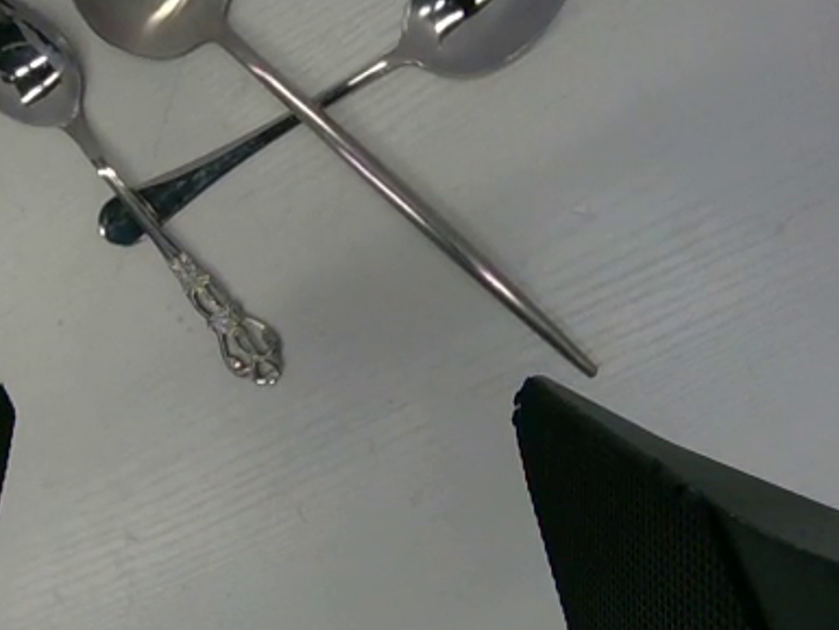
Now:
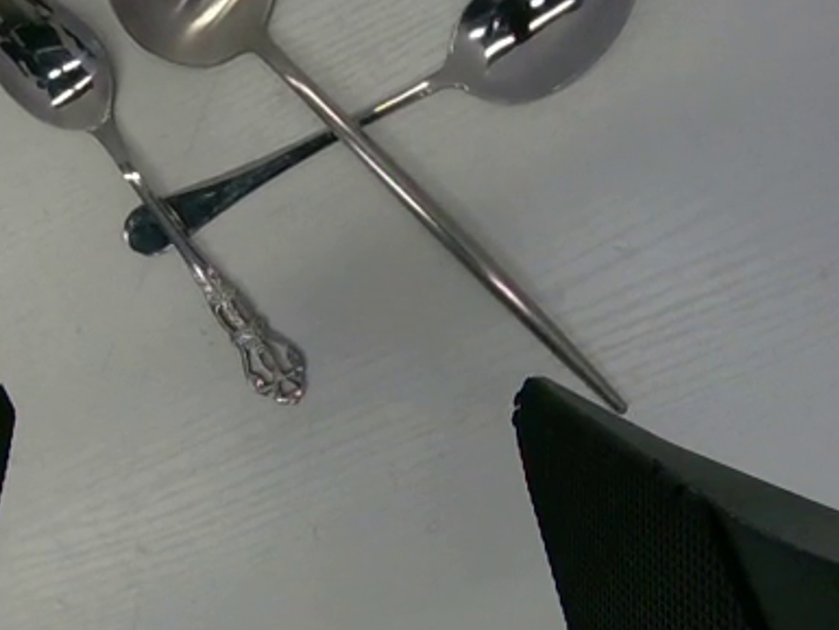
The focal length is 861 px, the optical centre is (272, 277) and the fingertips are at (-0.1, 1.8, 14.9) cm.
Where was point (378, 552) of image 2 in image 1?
[363, 529]
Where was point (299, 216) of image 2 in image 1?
[268, 200]
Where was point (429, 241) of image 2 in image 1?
[396, 218]
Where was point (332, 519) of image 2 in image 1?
[316, 498]
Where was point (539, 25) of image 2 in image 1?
out of view
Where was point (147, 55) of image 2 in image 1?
[111, 50]
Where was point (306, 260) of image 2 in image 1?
[276, 242]
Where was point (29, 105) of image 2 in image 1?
[0, 104]
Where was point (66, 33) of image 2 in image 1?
[30, 29]
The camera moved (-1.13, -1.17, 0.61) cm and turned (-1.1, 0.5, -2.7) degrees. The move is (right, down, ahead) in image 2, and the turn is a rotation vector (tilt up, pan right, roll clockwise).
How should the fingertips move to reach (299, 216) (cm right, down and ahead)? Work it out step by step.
Match in image 1: (268, 200)
Lens distortion: small
With the camera's turn undone = (268, 200) rotated by (1.1, -0.5, 2.7) degrees = (265, 183)
Parallax in x = 265 - 299 = -34 px
Pixels from centre = 265 - 272 = -7 px
Depth = (focal length · move right - pixels from centre · move ahead) / parallax = (861 · (-1.13) - (-7) · 0.61) / (-34) = (-972.93 - (-4.27)) / (-34) = -968.66 / (-34) = 28.5 cm
Right of the camera = (x - centre x) · depth / focal length = (299 - 272) · 28.5 / 861 = 0.9 cm
Down from the camera = (y - centre y) · depth / focal length = (216 - 277) · 28.5 / 861 = -2.0 cm
Offset = (right, down, depth) - fingertips = (0.9, -2.0, 28.5) - (-0.1, 1.8, 14.9) = (1.0, -3.8, 13.6) cm
Would closing now pinch that exact spot? no
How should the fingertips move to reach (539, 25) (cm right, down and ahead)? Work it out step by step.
Match in image 1: out of view, so can't triangulate
Depth ≈ 23.6 cm
Right of the camera = (x - centre x) · depth / focal length = (539 - 272) · 23.6 / 861 = 7.3 cm
Down from the camera = (y - centre y) · depth / focal length = (25 - 277) · 23.6 / 861 = -6.9 cm
Offset = (right, down, depth) - fingertips = (7.3, -6.9, 23.6) - (-0.1, 1.8, 14.9) = (7.4, -8.7, 8.7) cm
Would closing now pinch that exact spot? no
